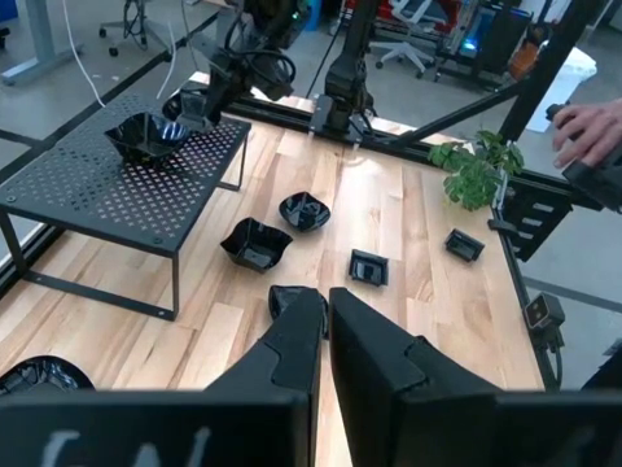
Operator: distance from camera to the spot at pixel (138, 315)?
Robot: I'd say 0.520 meters.
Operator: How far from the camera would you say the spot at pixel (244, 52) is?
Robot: That's 0.560 meters.
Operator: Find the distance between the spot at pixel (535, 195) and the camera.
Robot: Maybe 0.985 meters.
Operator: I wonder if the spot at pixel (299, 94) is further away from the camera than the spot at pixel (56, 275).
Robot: Yes.
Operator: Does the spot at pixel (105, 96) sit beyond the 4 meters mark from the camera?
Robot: No.
